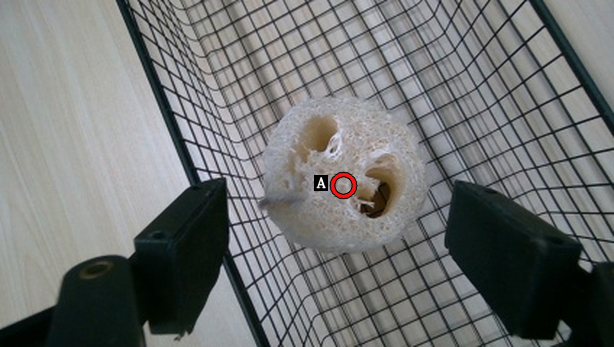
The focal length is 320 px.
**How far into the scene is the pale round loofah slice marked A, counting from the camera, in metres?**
The depth of the pale round loofah slice marked A is 0.112m.

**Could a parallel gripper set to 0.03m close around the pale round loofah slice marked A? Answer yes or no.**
no

